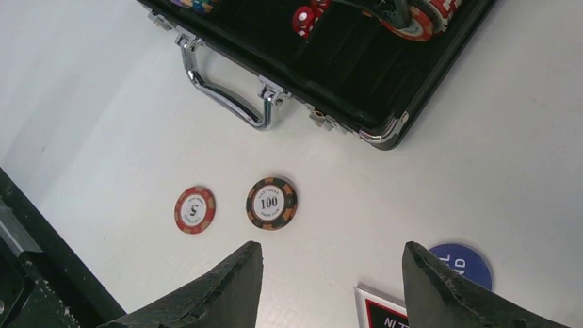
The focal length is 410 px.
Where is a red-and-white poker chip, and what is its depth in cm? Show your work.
Pixel: (196, 207)
Endpoints: (194, 187), (194, 234)
Size in pixels = 234 - 187 = 47 px
True size ~ 4.0 cm
Distance from the camera = focal length * true size / size in pixels = 410 * 4.0 / 47 = 34.9 cm
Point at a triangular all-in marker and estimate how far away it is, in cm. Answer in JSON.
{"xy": [381, 314], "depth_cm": 26.5}
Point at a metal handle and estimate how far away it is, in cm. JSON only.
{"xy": [234, 104], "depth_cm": 33.4}
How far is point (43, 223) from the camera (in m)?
0.413
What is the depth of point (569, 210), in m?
0.238
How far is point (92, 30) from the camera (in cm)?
43.7
